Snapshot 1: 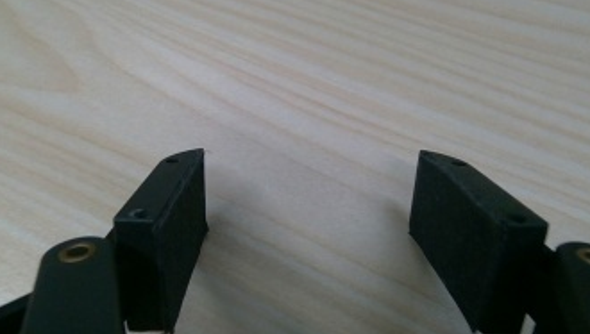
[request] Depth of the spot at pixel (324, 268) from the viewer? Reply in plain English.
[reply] From the look of it, the spot at pixel (324, 268) is 0.105 metres from the camera.
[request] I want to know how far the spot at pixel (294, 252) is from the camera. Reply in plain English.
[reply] In camera coordinates, the spot at pixel (294, 252) has a depth of 0.106 metres.
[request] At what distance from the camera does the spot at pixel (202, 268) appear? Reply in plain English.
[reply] The distance from the camera to the spot at pixel (202, 268) is 0.103 metres.
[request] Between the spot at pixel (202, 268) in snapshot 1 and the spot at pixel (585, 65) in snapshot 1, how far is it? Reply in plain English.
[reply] The vector from the spot at pixel (585, 65) in snapshot 1 to the spot at pixel (202, 268) in snapshot 1 has a length of 0.147 metres.
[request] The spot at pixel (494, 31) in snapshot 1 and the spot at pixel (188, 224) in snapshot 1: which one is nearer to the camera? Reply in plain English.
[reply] Between the spot at pixel (494, 31) in snapshot 1 and the spot at pixel (188, 224) in snapshot 1, the one that comes first in depth is the spot at pixel (188, 224) in snapshot 1.
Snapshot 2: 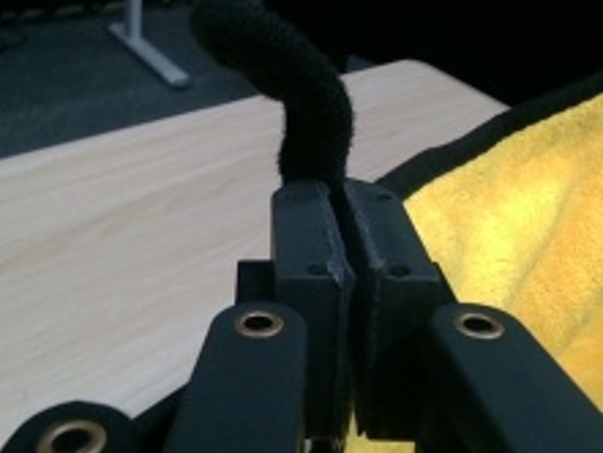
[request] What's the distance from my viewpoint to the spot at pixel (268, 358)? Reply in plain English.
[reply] From the viewpoint of this photo, the spot at pixel (268, 358) is 0.065 metres away.
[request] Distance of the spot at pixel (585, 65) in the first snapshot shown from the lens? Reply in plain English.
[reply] From the look of it, the spot at pixel (585, 65) in the first snapshot shown is 0.142 metres from the camera.
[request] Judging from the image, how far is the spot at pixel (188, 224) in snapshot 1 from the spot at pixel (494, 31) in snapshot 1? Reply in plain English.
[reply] Measured in 3D, the distance from the spot at pixel (188, 224) in snapshot 1 to the spot at pixel (494, 31) in snapshot 1 is 0.135 metres.
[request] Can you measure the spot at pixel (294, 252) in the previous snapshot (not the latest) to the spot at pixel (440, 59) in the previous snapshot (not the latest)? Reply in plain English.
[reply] The actual distance between the spot at pixel (294, 252) in the previous snapshot (not the latest) and the spot at pixel (440, 59) in the previous snapshot (not the latest) is close to 0.088 metres.
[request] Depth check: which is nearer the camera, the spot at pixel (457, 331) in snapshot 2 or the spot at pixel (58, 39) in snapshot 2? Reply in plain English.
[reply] From the camera's viewpoint, the closer of the spot at pixel (457, 331) in snapshot 2 and the spot at pixel (58, 39) in snapshot 2 is the spot at pixel (457, 331) in snapshot 2.
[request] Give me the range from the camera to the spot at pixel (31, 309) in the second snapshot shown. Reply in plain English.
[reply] The range from the camera to the spot at pixel (31, 309) in the second snapshot shown is 0.341 metres.
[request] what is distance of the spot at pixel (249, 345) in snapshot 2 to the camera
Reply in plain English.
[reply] In camera coordinates, the spot at pixel (249, 345) in snapshot 2 has a depth of 0.067 metres.
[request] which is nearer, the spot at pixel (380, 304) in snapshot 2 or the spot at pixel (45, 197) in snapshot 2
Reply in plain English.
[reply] Between the spot at pixel (380, 304) in snapshot 2 and the spot at pixel (45, 197) in snapshot 2, the one closer to the camera is the spot at pixel (380, 304) in snapshot 2.
